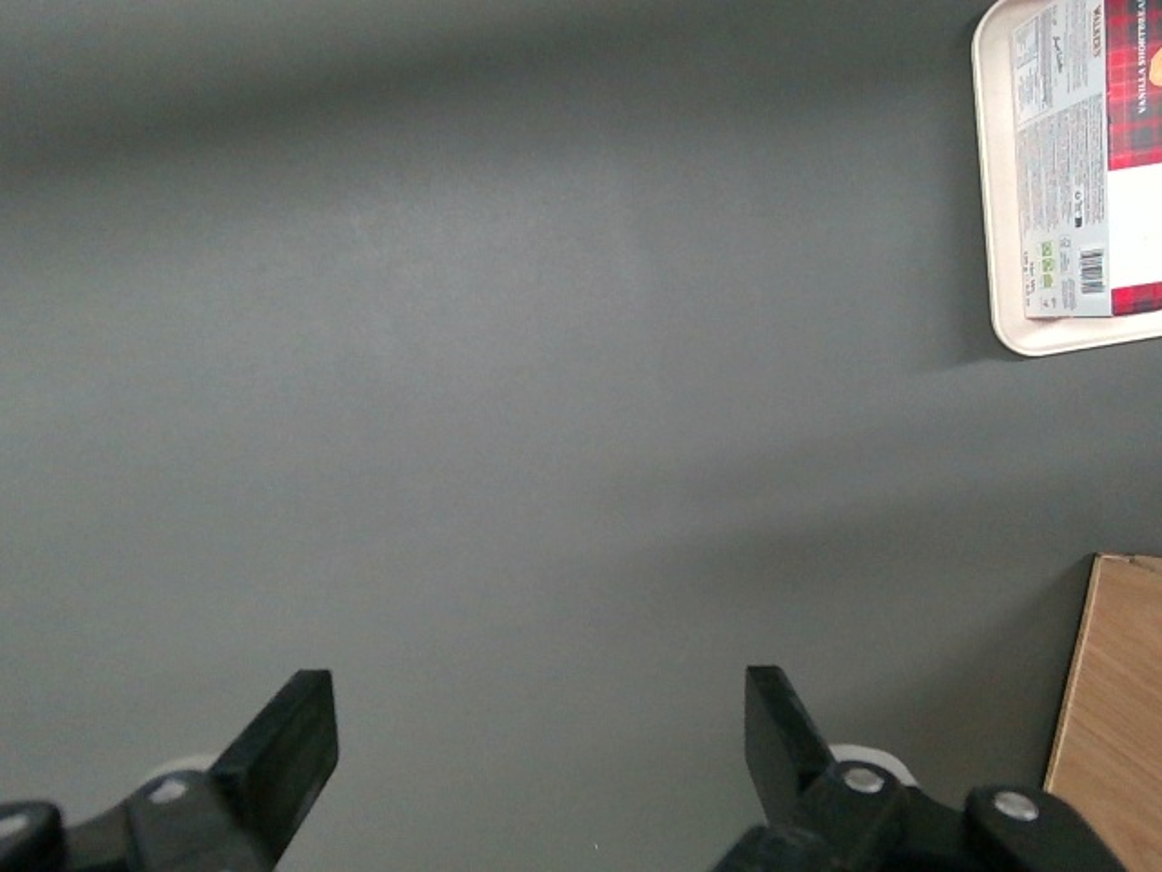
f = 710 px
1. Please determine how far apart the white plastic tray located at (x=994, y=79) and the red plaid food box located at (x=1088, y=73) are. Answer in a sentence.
Between the white plastic tray located at (x=994, y=79) and the red plaid food box located at (x=1088, y=73), the distance is 8.0 cm.
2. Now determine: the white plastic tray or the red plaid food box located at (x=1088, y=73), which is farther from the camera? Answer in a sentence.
Of the white plastic tray and the red plaid food box located at (x=1088, y=73), the one with the larger depth is the white plastic tray.
